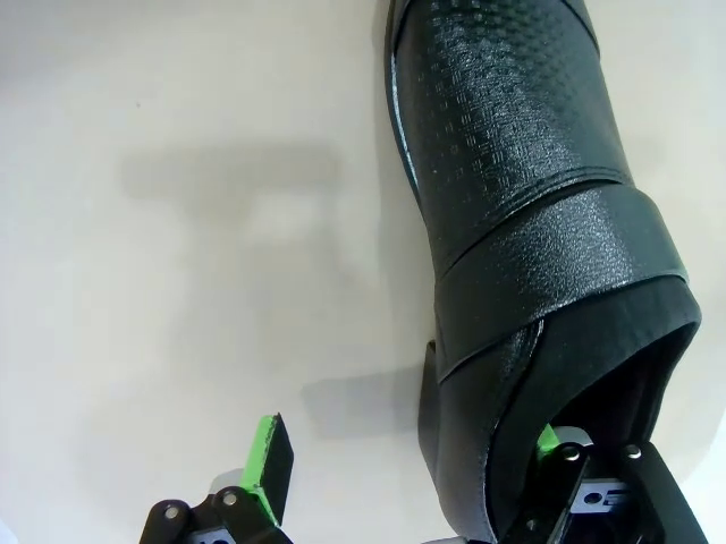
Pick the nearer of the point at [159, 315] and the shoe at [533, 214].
The shoe at [533, 214]
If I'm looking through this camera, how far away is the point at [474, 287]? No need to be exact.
9 centimeters
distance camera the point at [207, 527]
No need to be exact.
8 centimeters
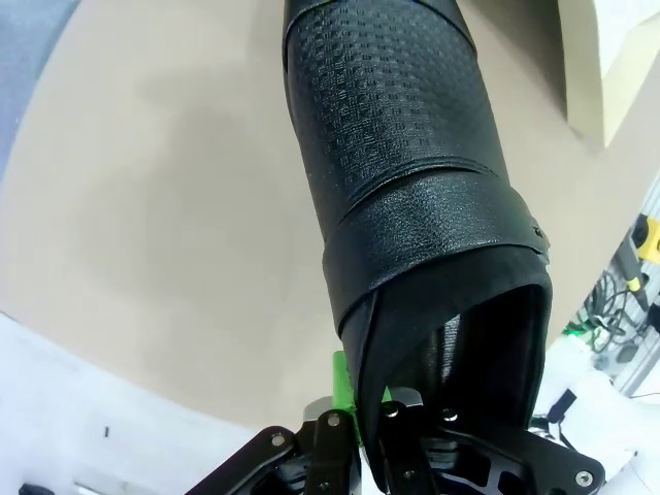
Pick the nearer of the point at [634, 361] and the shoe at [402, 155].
The shoe at [402, 155]
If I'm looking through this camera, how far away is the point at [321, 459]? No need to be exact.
9 centimeters
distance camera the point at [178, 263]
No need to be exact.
27 centimeters
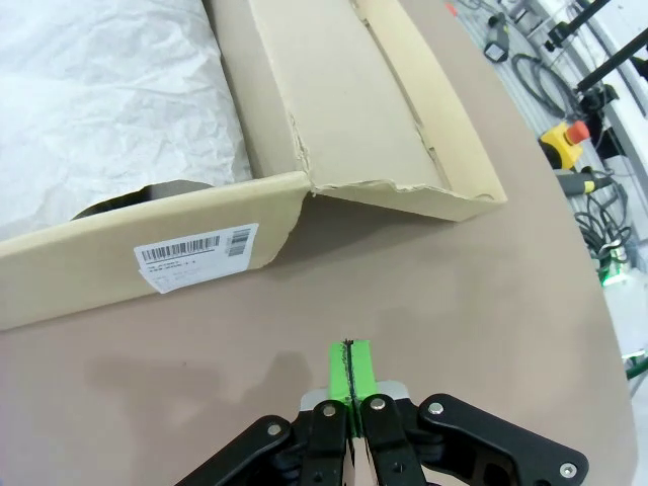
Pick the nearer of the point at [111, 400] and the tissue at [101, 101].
The tissue at [101, 101]
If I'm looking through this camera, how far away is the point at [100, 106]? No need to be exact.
13 centimeters
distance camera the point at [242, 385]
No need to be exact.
21 centimeters
